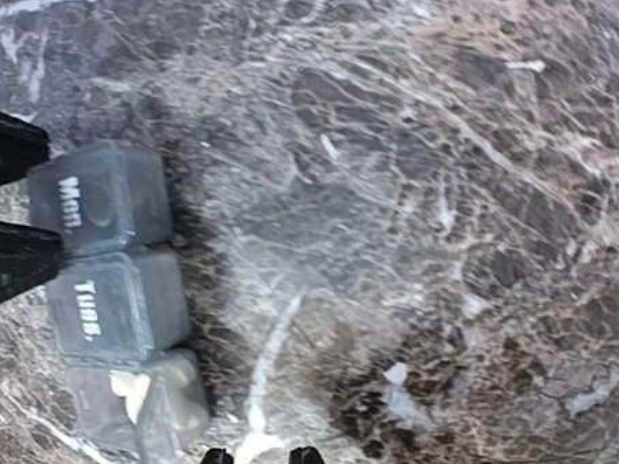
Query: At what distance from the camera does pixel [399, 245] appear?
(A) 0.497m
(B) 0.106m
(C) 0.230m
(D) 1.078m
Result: B
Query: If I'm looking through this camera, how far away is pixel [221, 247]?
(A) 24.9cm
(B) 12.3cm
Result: B
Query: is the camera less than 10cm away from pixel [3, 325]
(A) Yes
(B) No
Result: B
